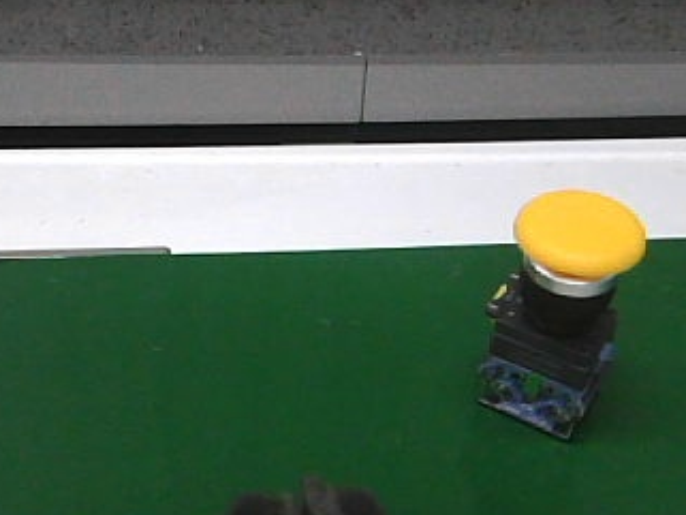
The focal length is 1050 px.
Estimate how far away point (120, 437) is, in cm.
34.5
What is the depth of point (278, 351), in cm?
37.6
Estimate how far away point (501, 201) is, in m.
0.56
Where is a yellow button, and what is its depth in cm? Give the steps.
Position in the image: (580, 233)
Opposite edges: (516, 235), (644, 235)
Apparent span = 644 - 516 = 128 px
Physical span ≈ 3.7 cm
Depth = focal length · physical span / apparent span = 1050 · 3.7 / 128 = 30.4 cm
